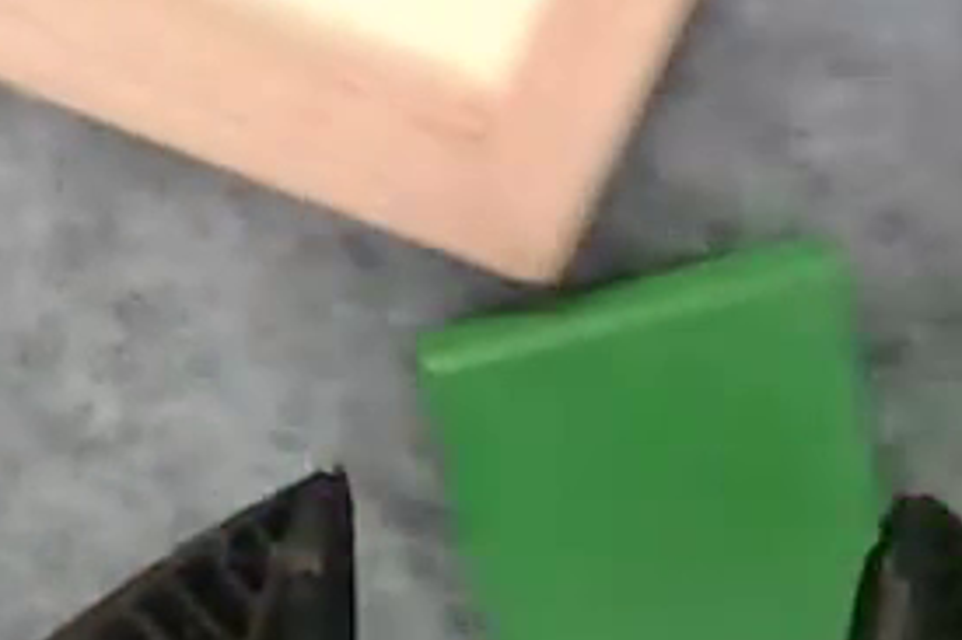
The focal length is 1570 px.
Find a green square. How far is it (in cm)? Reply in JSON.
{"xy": [659, 470], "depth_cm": 12.8}
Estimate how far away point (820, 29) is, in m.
0.129
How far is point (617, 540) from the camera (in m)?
0.130
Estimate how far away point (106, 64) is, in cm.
12.1
